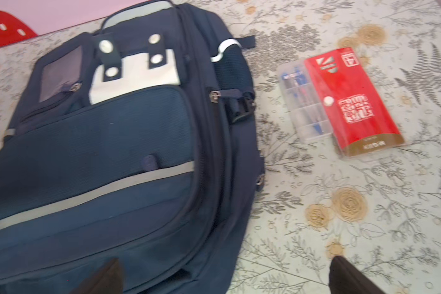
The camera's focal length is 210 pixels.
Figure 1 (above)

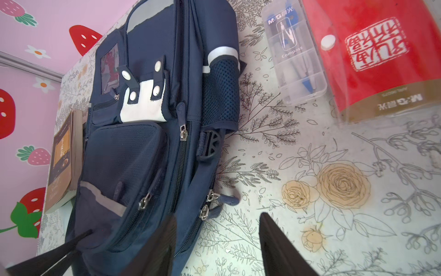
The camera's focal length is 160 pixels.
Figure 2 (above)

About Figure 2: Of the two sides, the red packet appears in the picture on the right.
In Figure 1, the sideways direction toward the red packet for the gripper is right.
